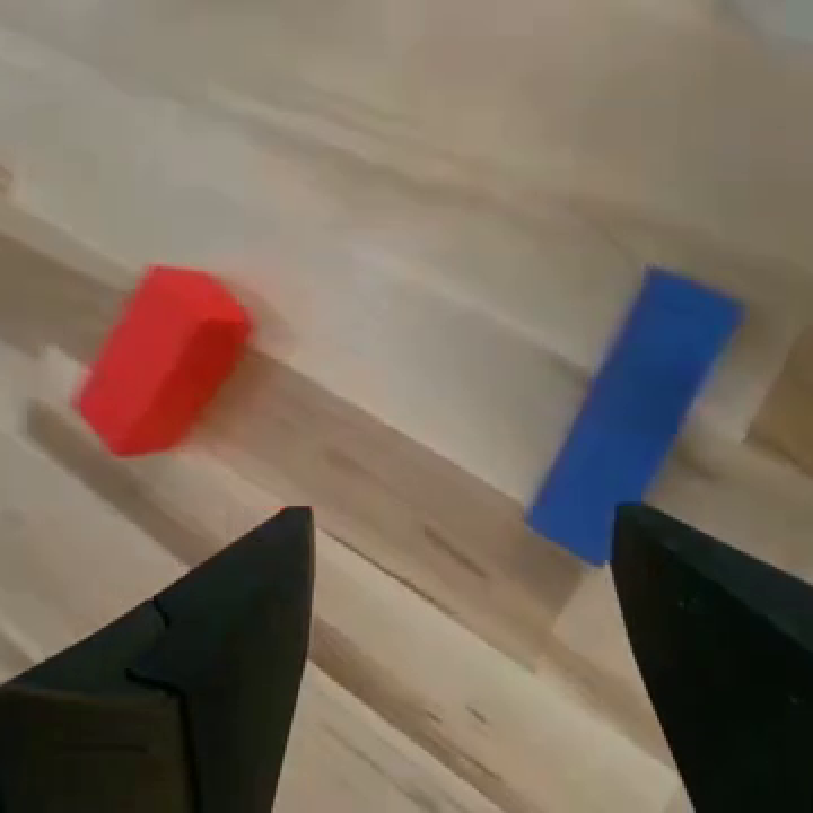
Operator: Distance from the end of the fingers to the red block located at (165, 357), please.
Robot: 156 mm.
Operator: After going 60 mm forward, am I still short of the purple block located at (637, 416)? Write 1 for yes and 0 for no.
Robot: 1
